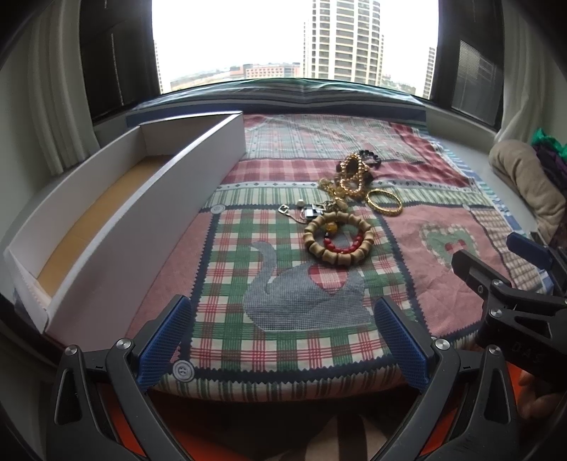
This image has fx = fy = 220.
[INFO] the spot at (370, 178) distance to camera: 14.0 inches
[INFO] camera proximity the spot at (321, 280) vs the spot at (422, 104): The spot at (321, 280)
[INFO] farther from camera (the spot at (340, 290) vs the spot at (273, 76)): The spot at (273, 76)
